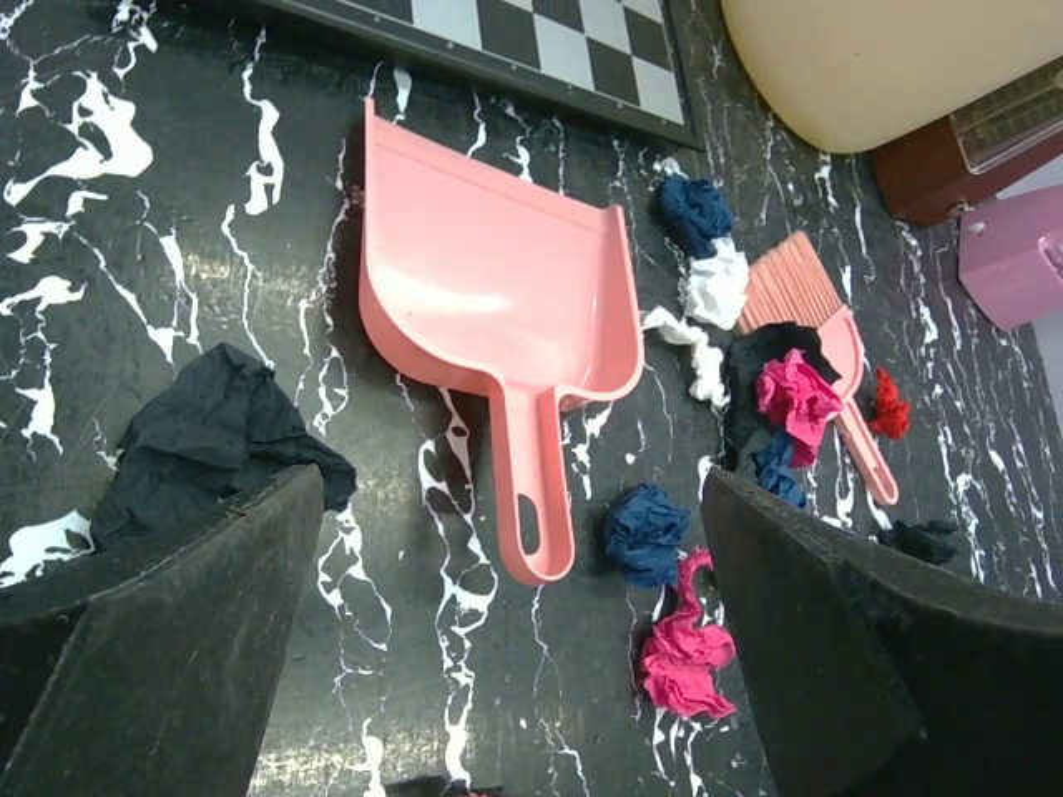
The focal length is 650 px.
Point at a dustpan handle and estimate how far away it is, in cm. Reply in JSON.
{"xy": [525, 422], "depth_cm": 25.9}
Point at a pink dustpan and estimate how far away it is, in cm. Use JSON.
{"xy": [495, 294], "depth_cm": 30.4}
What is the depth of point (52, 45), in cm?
22.3
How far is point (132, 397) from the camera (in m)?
0.211
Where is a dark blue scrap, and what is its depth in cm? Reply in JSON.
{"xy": [643, 523], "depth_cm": 29.6}
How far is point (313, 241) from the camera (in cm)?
26.0
